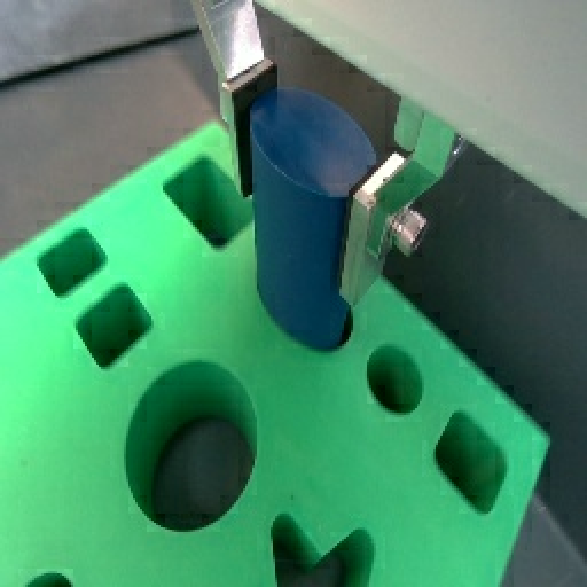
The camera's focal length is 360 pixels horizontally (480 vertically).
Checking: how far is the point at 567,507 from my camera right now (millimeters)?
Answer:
~185 mm
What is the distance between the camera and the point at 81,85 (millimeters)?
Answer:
~326 mm
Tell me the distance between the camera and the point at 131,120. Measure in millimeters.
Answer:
~310 mm
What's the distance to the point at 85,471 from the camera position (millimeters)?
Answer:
~135 mm
